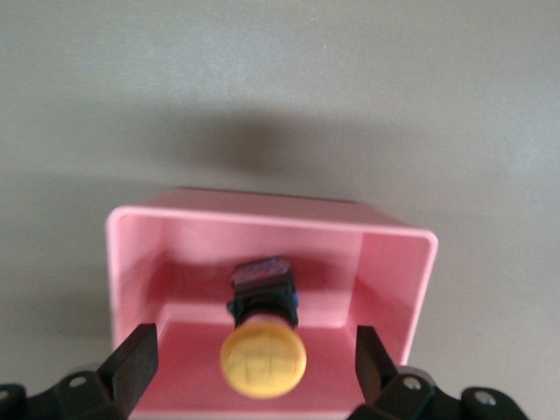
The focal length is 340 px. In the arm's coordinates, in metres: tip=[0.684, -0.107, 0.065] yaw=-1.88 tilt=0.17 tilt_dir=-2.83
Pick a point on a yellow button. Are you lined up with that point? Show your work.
Yellow button: pixel (262, 359)
Going straight down, the gripper lands at: (259, 334)
Gap right in the image ≈ 0.001 m
Gap up in the image ≈ -0.002 m
Image right, in the arm's axes = (cos(yaw), sin(yaw)) = (cos(-1.88), sin(-1.88)) = (-0.304, -0.953)
Image up, in the arm's axes = (-sin(yaw), cos(yaw)) = (0.953, -0.304)
Move = gap right * image right + gap up * image up = 0.001 * (-0.304, -0.953) + (-0.002) * (0.953, -0.304) = (-0.002, 0.000) m
Target = tip + move = (0.684, -0.107) + (-0.002, 0.000) = (0.682, -0.107) m
Distance to move = sqrt((-0.002)^2 + 0.000^2) = 0.002 m
Lined up (within 0.02 m)? 0.002 < 0.02, so yes
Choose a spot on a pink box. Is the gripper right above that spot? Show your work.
Pink box: pixel (394, 262)
Going straight down, the gripper lands at: (259, 334)
Gap right in the image ≈ 0.077 m
Gap up in the image ≈ 0.023 m
Image right, in the arm's axes = (cos(yaw), sin(yaw)) = (cos(-1.88), sin(-1.88)) = (-0.304, -0.953)
Image up, in the arm's axes = (-sin(yaw), cos(yaw)) = (0.953, -0.304)
Move = gap right * image right + gap up * image up = 0.077 * (-0.304, -0.953) + 0.023 * (0.953, -0.304) = (-0.001, -0.080) m
Target = tip + move = (0.684, -0.107) + (-0.001, -0.080) = (0.683, -0.187) m
Distance to move = sqrt((-0.001)^2 + (-0.080)^2) = 0.080 m
Lined up (within 0.02 m)? 0.080 >= 0.02, so no
